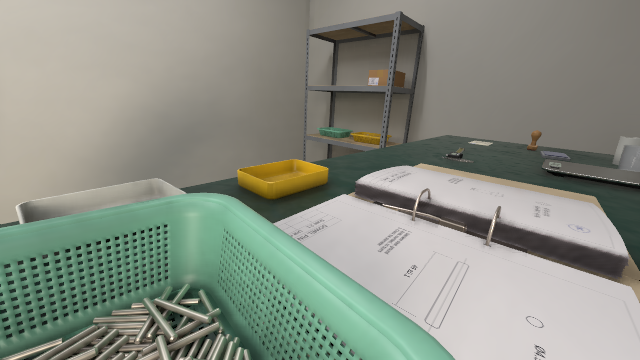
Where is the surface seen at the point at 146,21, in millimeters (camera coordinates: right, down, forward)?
(-1198, -1094, 1752)

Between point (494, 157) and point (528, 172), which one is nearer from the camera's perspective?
point (528, 172)

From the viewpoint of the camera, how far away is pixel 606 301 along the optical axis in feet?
0.645

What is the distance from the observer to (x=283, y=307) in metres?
0.141

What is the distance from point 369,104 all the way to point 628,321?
95.92 inches

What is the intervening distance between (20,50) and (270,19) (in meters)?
1.762

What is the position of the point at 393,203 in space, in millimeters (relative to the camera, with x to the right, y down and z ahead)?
(109, 35, 378)

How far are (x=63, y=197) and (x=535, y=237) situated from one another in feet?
1.770

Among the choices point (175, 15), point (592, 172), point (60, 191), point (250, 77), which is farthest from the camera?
point (250, 77)

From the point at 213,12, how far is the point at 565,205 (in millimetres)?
2495

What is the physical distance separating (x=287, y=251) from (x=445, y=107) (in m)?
2.205

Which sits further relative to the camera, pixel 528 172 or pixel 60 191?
pixel 60 191

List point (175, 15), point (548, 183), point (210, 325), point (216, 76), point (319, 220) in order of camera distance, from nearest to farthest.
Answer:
point (210, 325) < point (319, 220) < point (548, 183) < point (175, 15) < point (216, 76)

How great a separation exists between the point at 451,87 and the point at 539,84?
1.713 feet

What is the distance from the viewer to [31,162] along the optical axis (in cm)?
151.8

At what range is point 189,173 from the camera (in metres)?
2.212

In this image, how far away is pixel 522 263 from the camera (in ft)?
0.787

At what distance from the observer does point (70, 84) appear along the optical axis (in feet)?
5.114

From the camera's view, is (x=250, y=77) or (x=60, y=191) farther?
(x=250, y=77)

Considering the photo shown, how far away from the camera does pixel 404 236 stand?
0.911 ft

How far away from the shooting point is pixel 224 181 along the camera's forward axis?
1.528 ft

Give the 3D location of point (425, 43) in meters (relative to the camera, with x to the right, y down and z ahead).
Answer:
(0.838, -1.084, 2.015)

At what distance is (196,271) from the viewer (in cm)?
20.9
